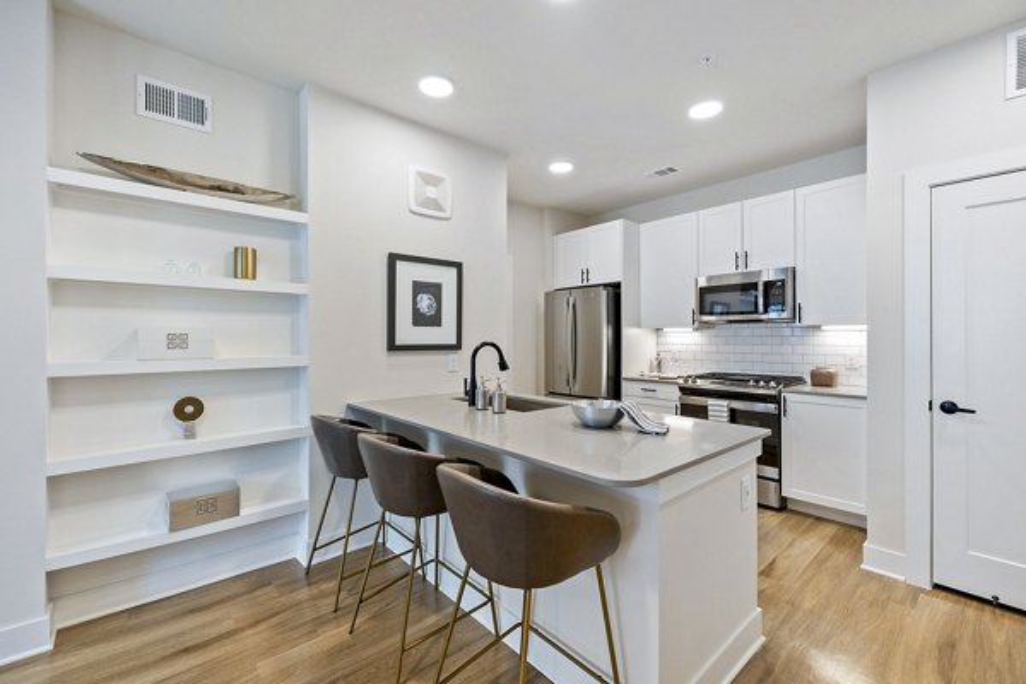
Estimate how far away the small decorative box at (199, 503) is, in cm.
239.1
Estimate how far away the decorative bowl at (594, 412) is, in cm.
197.9
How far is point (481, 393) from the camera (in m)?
2.563
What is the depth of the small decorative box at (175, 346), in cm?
231.8
